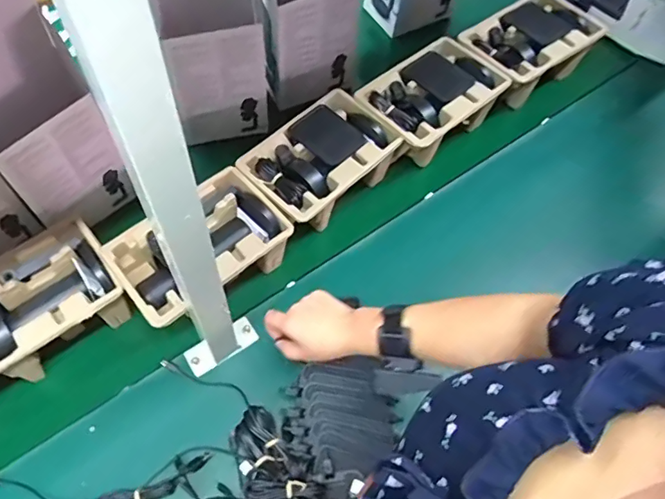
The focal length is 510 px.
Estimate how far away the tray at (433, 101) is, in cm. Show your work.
Edge pixels: (396, 155), (504, 74)
Actual span ≈ 22.6 cm
Span in the image = √((504 − 396)² + (155 − 74)²) = 135 px
Depth = focal length × actual span / span in the image = 510 × 22.6 / 135 = 85.4 cm
